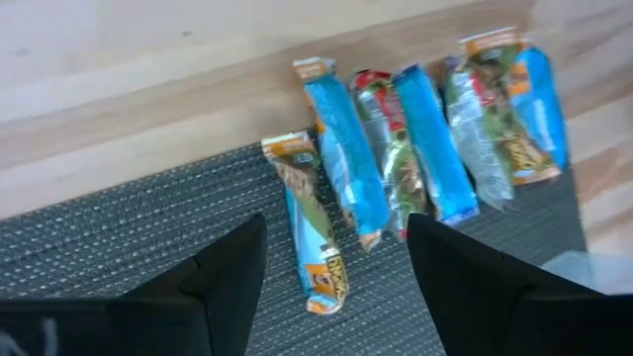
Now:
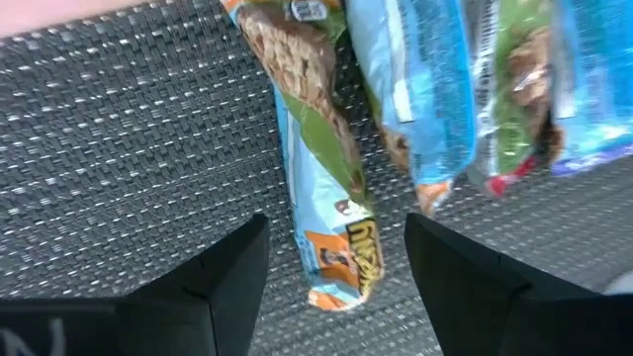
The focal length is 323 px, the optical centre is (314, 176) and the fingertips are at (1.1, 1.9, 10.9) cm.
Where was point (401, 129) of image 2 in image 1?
[350, 207]
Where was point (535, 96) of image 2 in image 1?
[416, 187]
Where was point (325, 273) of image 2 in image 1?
[316, 290]
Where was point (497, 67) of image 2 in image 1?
[394, 175]
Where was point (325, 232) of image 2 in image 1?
[315, 263]
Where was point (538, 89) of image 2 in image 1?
[417, 184]
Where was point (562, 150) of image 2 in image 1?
[438, 214]
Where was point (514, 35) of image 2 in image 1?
[399, 161]
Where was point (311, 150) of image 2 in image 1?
[307, 220]
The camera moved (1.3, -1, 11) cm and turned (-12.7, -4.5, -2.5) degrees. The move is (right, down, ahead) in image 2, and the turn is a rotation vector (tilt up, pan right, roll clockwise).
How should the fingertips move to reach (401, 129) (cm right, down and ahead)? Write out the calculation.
In image 1: (350, 207)
Lens distortion: small
With the camera's turn undone = (350, 207) rotated by (12.7, 4.5, 2.5) degrees = (376, 137)
Parallax in x = 376 - 401 = -25 px
Pixels from centre = 376 - 314 = 62 px
Depth = (focal length * move right - pixels from centre * move ahead) / parallax = (323 * 1.3 - 62 * 11) / (-25) = (419.9 - 682) / (-25) = -262.1 / (-25) = 10.5 cm
Right of the camera = (x - centre x) * depth / focal length = (401 - 314) * 10.5 / 323 = 2.8 cm
Down from the camera = (y - centre y) * depth / focal length = (129 - 176) * 10.5 / 323 = -1.5 cm
Offset = (right, down, depth) - fingertips = (2.8, -1.5, 10.5) - (1.1, 1.9, 10.9) = (1.7, -3.4, -0.4) cm
Would the fingertips close on that exact spot? no
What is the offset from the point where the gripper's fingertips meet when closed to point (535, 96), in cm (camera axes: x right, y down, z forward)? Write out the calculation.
In image 1: (416, 187)
Lens distortion: small
With the camera's turn undone = (416, 187) rotated by (12.7, 4.5, 2.5) degrees = (448, 119)
Parallax in x = 448 - 535 = -87 px
Pixels from centre = 448 - 314 = 134 px
Depth = (focal length * move right - pixels from centre * move ahead) / parallax = (323 * 1.3 - 134 * 11) / (-87) = (419.9 - 1474) / (-87) = -1054.1 / (-87) = 12.1 cm
Right of the camera = (x - centre x) * depth / focal length = (535 - 314) * 12.1 / 323 = 8.3 cm
Down from the camera = (y - centre y) * depth / focal length = (96 - 176) * 12.1 / 323 = -3.0 cm
Offset = (right, down, depth) - fingertips = (8.3, -3.0, 12.1) - (1.1, 1.9, 10.9) = (7.2, -4.9, 1.2) cm
Would the fingertips close on that exact spot? no
